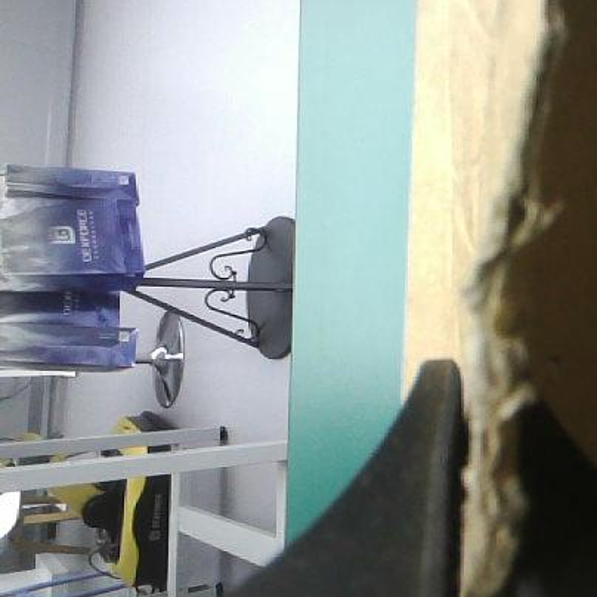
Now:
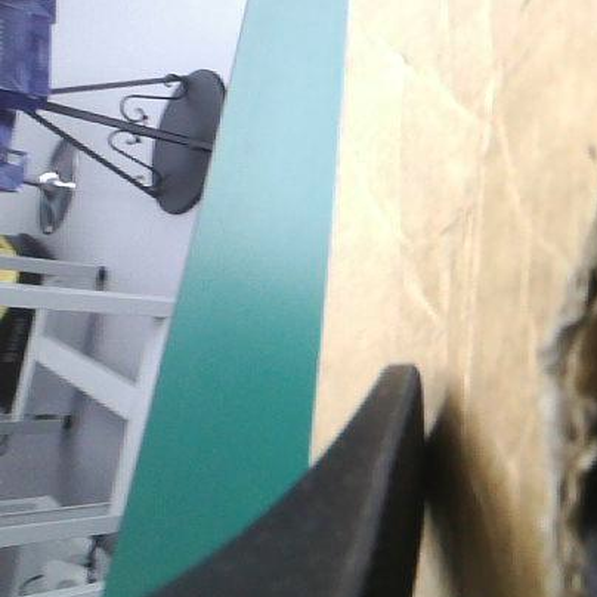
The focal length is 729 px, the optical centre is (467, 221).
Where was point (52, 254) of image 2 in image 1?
[174, 425]
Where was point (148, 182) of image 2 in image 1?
[248, 334]
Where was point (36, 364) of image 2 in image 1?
[179, 535]
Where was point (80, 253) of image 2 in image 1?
[199, 419]
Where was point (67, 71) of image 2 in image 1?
[157, 245]
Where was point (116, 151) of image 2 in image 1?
[213, 310]
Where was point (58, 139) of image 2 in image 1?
[161, 312]
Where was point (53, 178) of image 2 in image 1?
[163, 352]
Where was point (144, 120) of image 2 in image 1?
[233, 276]
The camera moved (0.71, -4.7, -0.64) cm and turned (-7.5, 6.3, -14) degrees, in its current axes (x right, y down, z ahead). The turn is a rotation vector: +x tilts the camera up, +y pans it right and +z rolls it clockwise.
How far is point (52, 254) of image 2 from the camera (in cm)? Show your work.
In image 1: (174, 425)
Lens distortion: small
With the camera's turn undone = (174, 425) rotated by (7.5, -6.3, 14) degrees = (53, 246)
Disparity in y = 246 - 254 = -8 px, too small to triangulate
Estimated depth ≈ 365.3 cm
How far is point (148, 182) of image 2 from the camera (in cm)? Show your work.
In image 1: (248, 334)
Lens distortion: small
With the camera's turn undone = (248, 334) rotated by (7.5, -6.3, 14) degrees = (150, 173)
Disparity in y = 173 - 182 = -9 px, too small to triangulate
Estimated depth ≈ 316.7 cm
